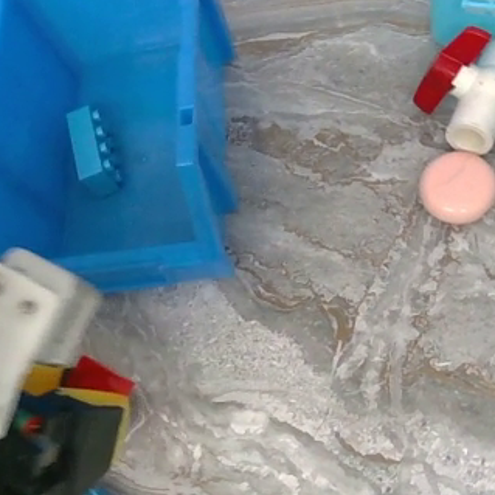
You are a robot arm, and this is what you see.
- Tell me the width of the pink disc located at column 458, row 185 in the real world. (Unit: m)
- 0.049 meters or so.
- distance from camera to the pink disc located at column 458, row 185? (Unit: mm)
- Somewhere near 388 millimeters.
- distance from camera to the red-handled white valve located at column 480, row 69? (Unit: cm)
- 39.7 centimeters or so.
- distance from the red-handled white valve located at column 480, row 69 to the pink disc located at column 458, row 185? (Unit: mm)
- Roughly 80 millimeters in a straight line.
